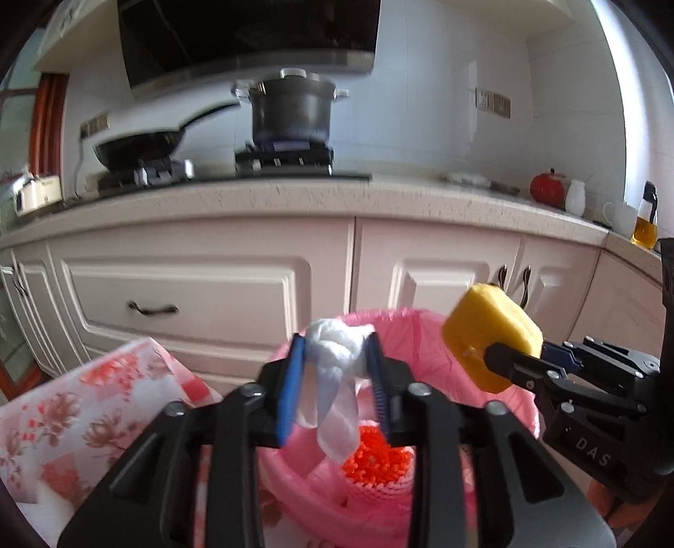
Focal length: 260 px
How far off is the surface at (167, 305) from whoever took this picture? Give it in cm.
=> Around 39.9 cm.
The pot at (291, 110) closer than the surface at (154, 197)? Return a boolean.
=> False
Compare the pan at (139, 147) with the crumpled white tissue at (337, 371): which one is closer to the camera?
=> The crumpled white tissue.
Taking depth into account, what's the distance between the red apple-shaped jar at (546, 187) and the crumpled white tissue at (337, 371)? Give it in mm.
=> Around 925 mm.
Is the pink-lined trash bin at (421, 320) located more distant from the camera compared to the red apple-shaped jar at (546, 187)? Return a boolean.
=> False
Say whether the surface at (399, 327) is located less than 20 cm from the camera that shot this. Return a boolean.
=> False
